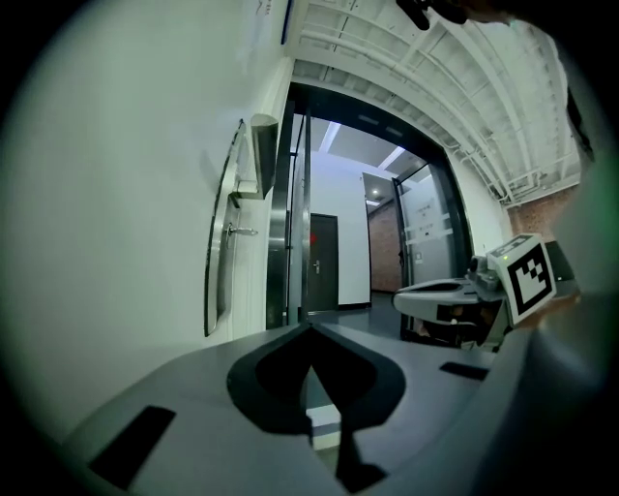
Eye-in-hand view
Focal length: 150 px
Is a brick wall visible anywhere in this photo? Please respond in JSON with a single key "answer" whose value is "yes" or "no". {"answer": "yes"}
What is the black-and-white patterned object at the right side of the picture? A cube with a fiducial marker
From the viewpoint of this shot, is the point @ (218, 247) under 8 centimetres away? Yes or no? no
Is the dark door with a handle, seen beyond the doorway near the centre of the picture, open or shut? The dark door is shut.
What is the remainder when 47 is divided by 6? Five
